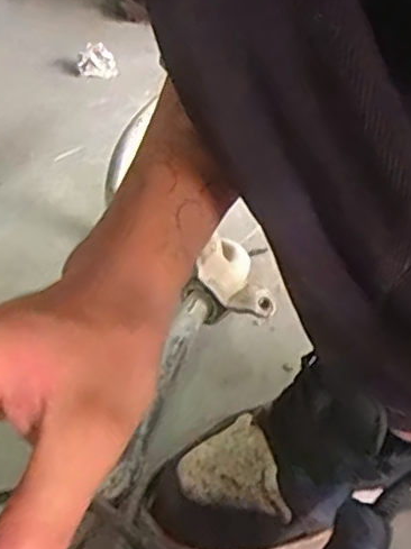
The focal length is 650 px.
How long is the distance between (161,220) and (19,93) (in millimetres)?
929

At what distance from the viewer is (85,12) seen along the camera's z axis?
5.319 feet

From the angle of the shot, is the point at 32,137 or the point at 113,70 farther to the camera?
the point at 113,70

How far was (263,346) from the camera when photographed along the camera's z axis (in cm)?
62.1

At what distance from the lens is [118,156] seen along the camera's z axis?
2.365ft

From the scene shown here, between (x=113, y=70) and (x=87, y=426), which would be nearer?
(x=87, y=426)

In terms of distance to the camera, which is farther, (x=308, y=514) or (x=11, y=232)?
(x=11, y=232)

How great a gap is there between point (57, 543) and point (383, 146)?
0.151 metres

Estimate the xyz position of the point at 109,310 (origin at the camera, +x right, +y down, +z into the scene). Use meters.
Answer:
(-0.034, 0.012, 0.233)

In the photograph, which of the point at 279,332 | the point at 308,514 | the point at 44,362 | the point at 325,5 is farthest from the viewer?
the point at 279,332

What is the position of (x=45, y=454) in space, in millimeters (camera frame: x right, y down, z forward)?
(-48, 53, 205)

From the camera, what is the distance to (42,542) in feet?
0.653

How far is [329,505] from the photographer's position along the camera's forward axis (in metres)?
0.432

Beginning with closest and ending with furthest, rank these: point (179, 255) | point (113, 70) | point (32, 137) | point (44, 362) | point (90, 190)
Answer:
point (44, 362), point (179, 255), point (90, 190), point (32, 137), point (113, 70)

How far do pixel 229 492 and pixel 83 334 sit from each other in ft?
0.833

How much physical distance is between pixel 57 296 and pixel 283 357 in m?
0.398

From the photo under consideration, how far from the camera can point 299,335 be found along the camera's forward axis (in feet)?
2.069

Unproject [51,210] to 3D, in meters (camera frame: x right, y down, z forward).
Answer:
(-0.188, -0.079, 0.786)

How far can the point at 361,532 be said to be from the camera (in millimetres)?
371

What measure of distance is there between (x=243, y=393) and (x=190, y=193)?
31.5 centimetres

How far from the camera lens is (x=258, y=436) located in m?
0.462

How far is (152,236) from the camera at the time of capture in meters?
0.267

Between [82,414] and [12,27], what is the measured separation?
4.663ft
